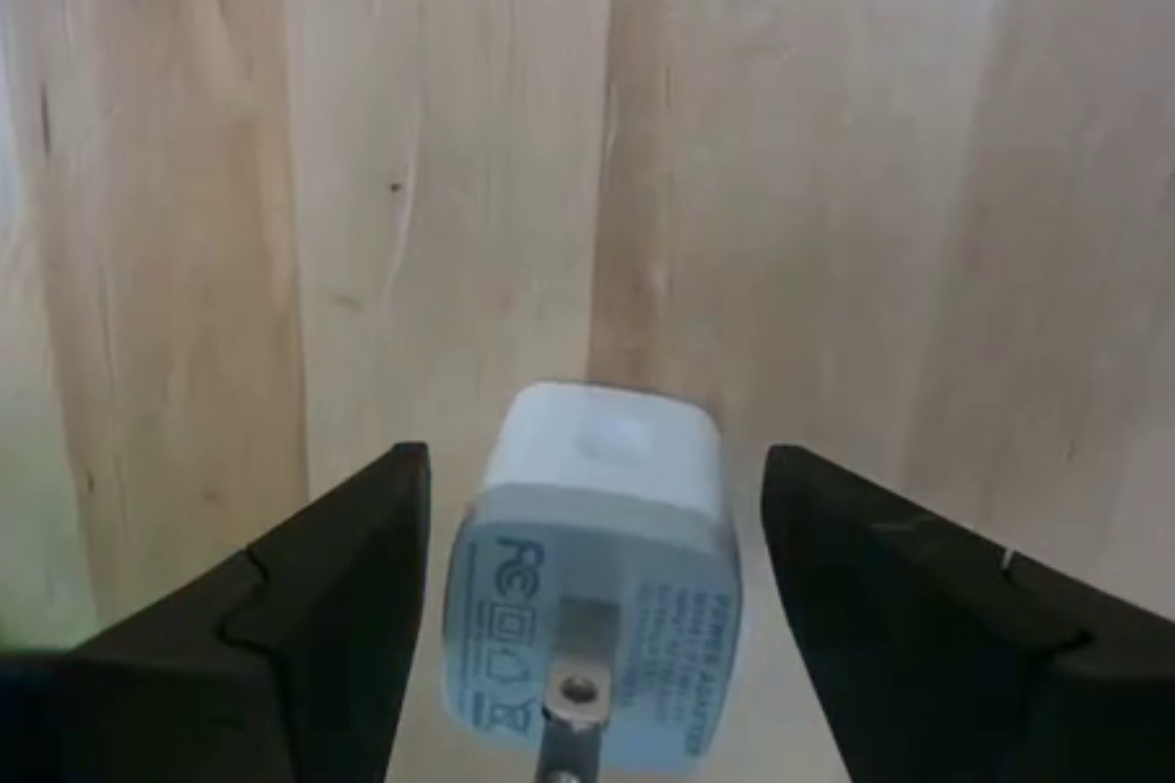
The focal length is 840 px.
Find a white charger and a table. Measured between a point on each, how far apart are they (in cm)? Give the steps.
White charger: pixel (579, 574), depth ~ 9.4 cm
Table: pixel (932, 169), depth ~ 11.2 cm
Gap across the image ~ 6.9 cm
Depth gap = 11.2 - 9.4 = 1.8 cm
Distance = sqrt(gap across the image**2 + depth gap**2) = sqrt(6.9**2 + 1.8**2) = 7.1 cm
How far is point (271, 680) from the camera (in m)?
0.056
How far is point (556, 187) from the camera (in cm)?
11.9
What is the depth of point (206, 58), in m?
0.120
